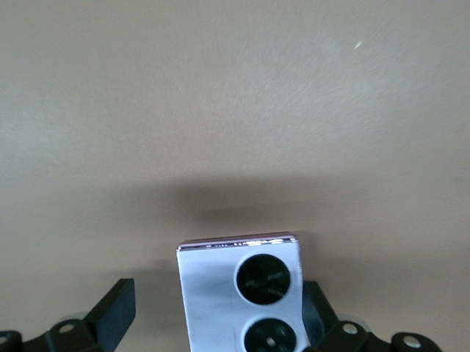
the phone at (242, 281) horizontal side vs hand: Right
